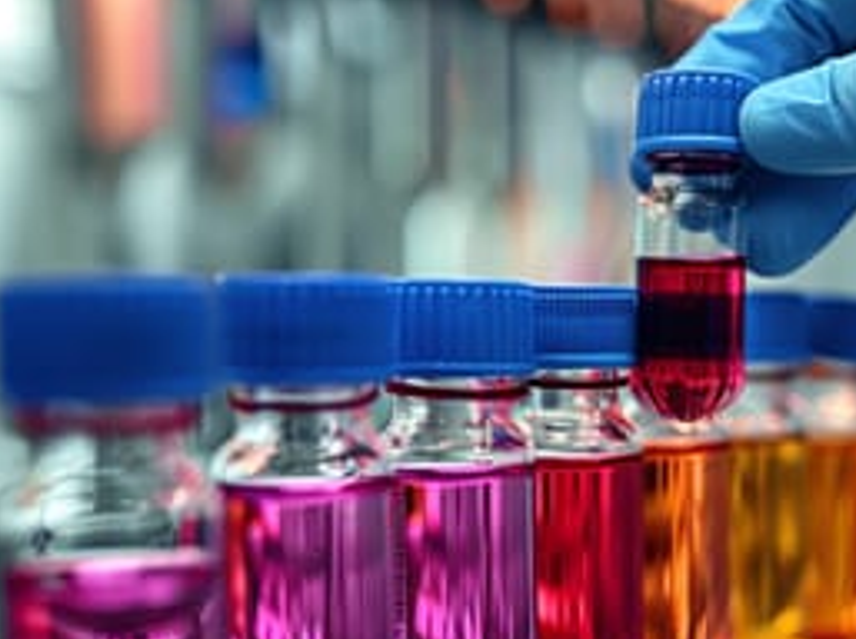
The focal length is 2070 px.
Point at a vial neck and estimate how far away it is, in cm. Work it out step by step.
Pixel: (111, 430)
Endpoints: (21, 430), (194, 430)
Apparent span = 194 - 21 = 173 px
Real span ≈ 1.6 cm
Depth = focal length * real span / apparent span = 2070 * 1.6 / 173 = 19.1 cm
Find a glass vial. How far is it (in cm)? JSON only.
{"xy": [114, 624], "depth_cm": 18.9}
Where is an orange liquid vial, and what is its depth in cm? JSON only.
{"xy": [687, 570], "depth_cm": 26.0}
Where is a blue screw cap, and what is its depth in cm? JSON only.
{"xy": [104, 341], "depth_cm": 18.0}
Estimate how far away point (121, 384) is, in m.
0.18
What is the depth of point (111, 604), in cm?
19.0
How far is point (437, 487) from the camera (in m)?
0.22
